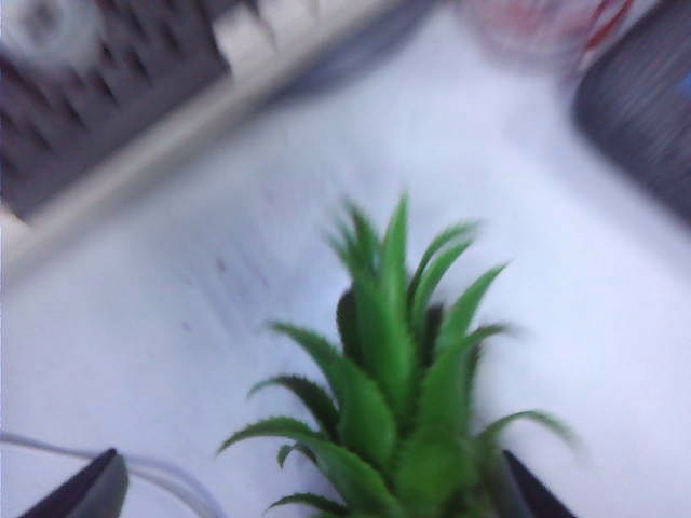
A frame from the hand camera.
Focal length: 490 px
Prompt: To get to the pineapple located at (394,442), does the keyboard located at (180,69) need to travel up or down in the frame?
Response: Down

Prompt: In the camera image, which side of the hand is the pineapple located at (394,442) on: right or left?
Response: Right

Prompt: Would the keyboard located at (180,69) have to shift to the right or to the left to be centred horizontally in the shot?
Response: Right

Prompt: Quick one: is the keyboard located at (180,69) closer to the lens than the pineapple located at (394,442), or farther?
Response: Farther

